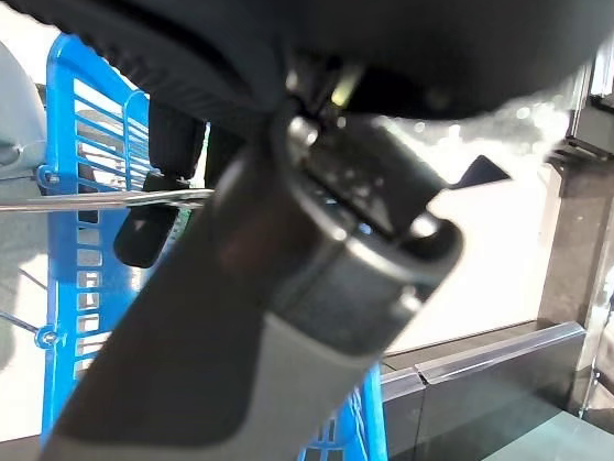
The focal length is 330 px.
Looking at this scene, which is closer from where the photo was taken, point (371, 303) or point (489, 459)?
point (371, 303)

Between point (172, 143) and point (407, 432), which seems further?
point (407, 432)

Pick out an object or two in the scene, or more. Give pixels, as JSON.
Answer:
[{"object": "blue basket", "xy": [76, 263]}]

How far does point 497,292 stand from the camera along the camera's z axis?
105.8 cm

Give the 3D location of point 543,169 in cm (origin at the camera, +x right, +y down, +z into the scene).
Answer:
(75.2, -18.9, 110.1)

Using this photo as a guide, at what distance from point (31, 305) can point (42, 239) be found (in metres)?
0.09

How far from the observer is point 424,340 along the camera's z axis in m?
0.88

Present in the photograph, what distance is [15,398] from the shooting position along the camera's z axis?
414 mm

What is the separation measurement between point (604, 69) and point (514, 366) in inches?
30.40

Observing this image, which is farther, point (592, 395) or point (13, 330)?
point (592, 395)

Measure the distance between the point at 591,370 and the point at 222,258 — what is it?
5.414ft

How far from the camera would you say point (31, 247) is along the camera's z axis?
1.365 feet

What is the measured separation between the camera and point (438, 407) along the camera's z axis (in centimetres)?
70.9

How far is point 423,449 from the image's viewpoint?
704 mm

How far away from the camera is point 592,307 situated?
3.677ft

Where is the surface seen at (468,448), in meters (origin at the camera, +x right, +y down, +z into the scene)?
(0.408, 0.549, 0.807)

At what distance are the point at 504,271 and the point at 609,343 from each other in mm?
547

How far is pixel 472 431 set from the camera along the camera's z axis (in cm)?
80.9
